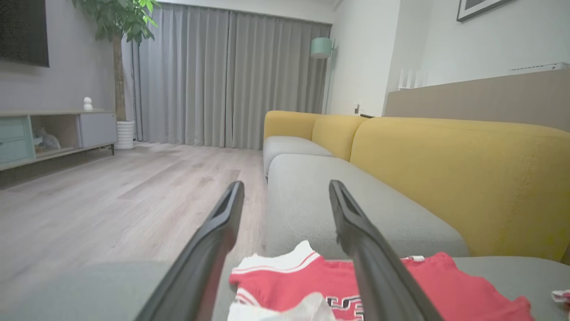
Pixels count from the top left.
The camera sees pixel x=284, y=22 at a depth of 3.2 m.
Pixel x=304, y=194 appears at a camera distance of 0.8 m.
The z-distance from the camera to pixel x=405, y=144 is 1.0 m.
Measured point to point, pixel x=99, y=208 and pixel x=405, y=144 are 1.7 m apart.
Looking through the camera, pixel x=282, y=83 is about 3.4 m away.
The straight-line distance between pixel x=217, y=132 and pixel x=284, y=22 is 2.0 m.
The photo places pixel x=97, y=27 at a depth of 2.3 m.
